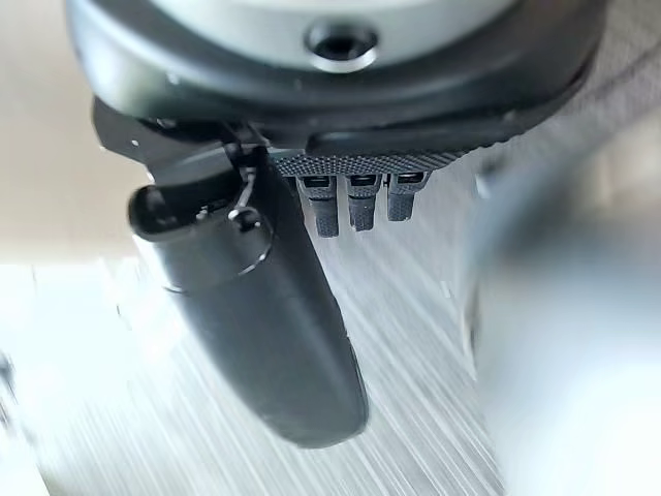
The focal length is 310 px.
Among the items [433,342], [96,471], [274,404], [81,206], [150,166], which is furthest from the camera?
[96,471]

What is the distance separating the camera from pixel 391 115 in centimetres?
5.4

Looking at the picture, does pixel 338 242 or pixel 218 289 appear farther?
pixel 338 242

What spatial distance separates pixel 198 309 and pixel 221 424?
35.06 inches

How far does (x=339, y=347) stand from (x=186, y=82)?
7.0 cm

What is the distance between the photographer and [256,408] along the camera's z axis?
0.279ft

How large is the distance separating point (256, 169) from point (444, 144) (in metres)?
0.039

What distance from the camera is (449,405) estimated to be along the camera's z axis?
0.598 m

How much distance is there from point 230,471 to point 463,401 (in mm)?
625

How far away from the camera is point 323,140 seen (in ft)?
0.210

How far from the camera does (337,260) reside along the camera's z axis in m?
0.677

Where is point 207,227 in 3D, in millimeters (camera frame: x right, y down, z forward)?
(-23, -6, 58)

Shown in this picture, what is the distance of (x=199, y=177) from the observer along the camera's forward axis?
0.061 m

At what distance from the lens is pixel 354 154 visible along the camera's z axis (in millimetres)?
72

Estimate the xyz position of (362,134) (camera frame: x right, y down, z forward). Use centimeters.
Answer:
(0.6, -2.4, 6.2)

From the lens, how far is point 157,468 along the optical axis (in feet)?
3.000

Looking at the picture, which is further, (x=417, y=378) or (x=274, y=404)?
(x=417, y=378)

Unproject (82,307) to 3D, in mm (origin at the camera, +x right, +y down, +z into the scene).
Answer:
(-787, 156, 996)

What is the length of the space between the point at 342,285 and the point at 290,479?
48.0cm

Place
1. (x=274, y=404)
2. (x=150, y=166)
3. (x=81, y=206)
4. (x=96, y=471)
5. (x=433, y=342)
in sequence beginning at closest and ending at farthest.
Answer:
(x=150, y=166)
(x=274, y=404)
(x=81, y=206)
(x=433, y=342)
(x=96, y=471)

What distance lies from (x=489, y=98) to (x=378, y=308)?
61.0 cm

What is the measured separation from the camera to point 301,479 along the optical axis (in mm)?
725
